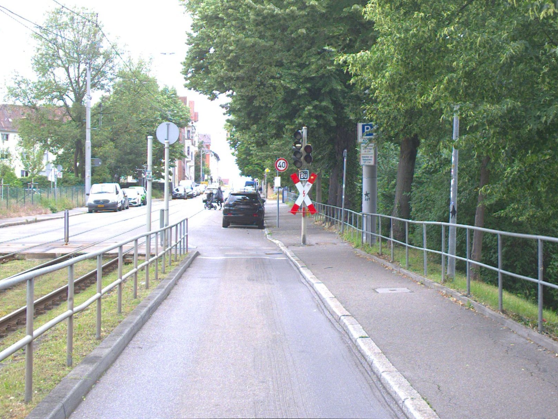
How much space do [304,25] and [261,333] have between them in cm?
1530

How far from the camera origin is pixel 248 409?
8.71 meters

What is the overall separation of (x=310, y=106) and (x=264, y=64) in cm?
1354

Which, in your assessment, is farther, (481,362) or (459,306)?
(459,306)

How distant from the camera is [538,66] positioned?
1308 cm

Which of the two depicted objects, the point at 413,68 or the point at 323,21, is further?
the point at 323,21

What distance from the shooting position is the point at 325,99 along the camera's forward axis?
139 feet

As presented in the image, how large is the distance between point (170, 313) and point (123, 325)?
2268 millimetres

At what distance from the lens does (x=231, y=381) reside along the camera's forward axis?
10114mm

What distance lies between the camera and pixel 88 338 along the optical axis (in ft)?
41.4

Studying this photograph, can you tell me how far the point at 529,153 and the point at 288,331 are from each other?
11.1ft

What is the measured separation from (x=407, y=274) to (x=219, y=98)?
80.3 feet

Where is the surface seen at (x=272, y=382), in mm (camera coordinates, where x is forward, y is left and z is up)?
(10061, 51, -1445)

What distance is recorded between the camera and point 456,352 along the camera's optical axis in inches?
454

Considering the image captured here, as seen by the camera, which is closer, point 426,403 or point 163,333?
point 426,403

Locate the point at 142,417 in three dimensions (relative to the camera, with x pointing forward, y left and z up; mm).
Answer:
(8589, 979, -1480)

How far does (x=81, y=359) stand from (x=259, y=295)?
829cm

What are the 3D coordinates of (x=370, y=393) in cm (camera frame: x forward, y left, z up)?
(962, -73, -147)

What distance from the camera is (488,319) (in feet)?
46.9

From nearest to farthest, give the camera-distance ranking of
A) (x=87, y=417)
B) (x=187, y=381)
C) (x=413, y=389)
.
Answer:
(x=87, y=417), (x=413, y=389), (x=187, y=381)

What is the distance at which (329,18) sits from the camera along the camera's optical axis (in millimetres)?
27699

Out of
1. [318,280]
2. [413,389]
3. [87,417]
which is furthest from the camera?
[318,280]

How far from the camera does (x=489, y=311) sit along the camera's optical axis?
1464 cm
